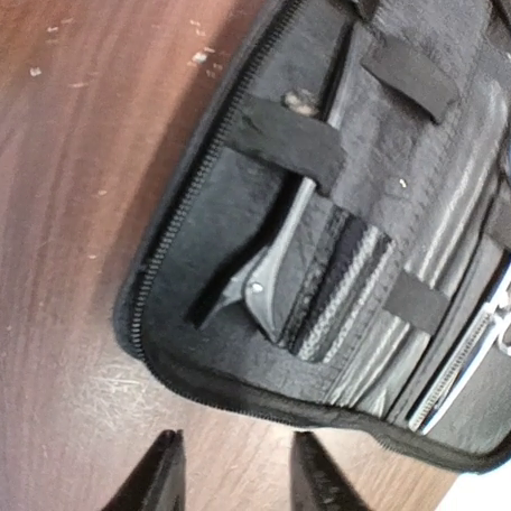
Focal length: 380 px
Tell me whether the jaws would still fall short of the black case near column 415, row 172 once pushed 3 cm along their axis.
Yes.

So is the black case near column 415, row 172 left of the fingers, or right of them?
Right.

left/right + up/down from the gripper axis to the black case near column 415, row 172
6.9 cm right; 6.0 cm up.

